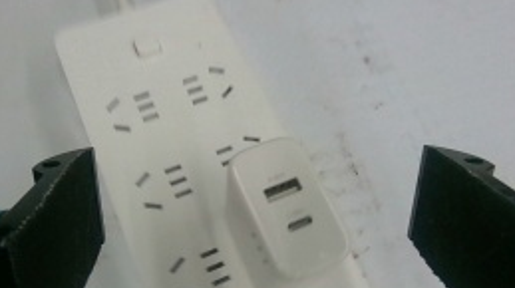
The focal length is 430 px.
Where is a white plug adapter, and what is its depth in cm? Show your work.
Pixel: (289, 231)
Opposite edges: (247, 151), (310, 277)
Apparent size = √((310 − 247)² + (277 − 151)²) = 141 px
True size ≈ 4.6 cm
Depth = focal length × true size / apparent size = 430 × 4.6 / 141 = 14.0 cm
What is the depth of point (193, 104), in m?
0.21
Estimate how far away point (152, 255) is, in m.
0.18
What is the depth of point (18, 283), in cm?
7.3
